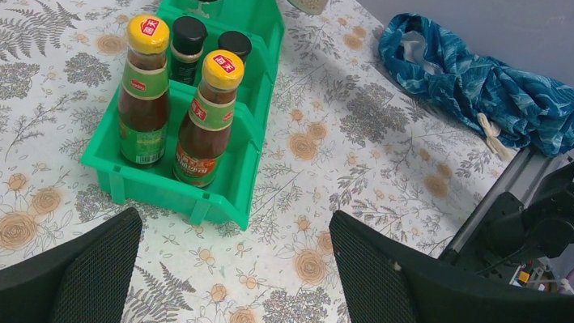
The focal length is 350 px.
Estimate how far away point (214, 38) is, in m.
0.46
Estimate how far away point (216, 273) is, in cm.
38.6
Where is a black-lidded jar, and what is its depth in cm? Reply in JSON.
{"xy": [188, 27], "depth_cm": 40.6}
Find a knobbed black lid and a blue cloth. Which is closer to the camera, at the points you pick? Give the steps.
Knobbed black lid: at (233, 41), depth ≈ 41.4 cm
Blue cloth: at (526, 102), depth ≈ 56.7 cm
Depths: 41.4 < 56.7
Answer: knobbed black lid
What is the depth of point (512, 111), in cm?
59.0
